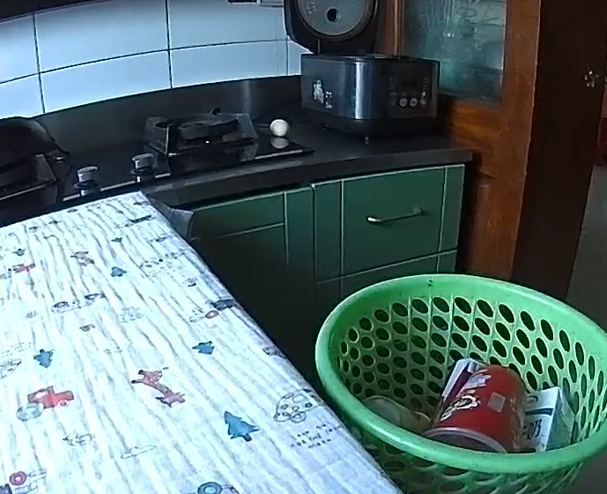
> Seen from the camera, which is farther off, point (x=21, y=83) or point (x=196, y=330)?
point (x=21, y=83)
> What distance separates point (x=502, y=24) from point (x=196, y=330) in inches?
41.6 inches
> distance camera point (x=462, y=410)
In inches, please.
15.2 inches
> Report the depth value at point (x=603, y=385). In inches, please.
16.4 inches
> Please compute the straight-line distance between point (x=116, y=276) and point (x=21, y=83). In inches, please.
36.1 inches
> Using depth, how far is point (x=603, y=303) from point (x=462, y=410) in inches?
82.6 inches
> Need depth of point (x=502, y=24) from the camera. In inches, please.
44.2 inches
